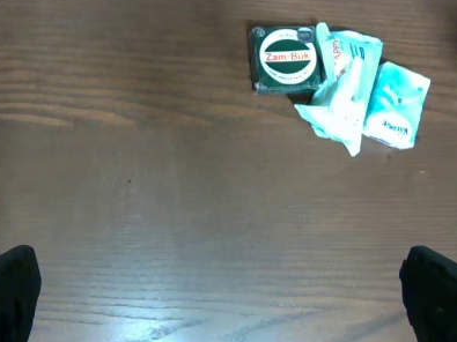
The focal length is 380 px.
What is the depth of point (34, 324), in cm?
32.6
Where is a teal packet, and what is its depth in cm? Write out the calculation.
Pixel: (400, 90)
Edges: (386, 144), (406, 69)
Size in pixels = sqrt((406 - 386)^2 + (144 - 69)^2) = 78 px
Physical size ≈ 7.8 cm
Depth = focal length * physical size / size in pixels = 380 * 7.8 / 78 = 38.0 cm
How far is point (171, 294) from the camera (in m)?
0.34
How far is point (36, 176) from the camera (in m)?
0.35
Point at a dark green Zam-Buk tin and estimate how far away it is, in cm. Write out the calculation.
Pixel: (287, 69)
Edges: (252, 60), (318, 60)
Size in pixels = 318 - 252 = 66 px
Physical size ≈ 6.4 cm
Depth = focal length * physical size / size in pixels = 380 * 6.4 / 66 = 36.8 cm
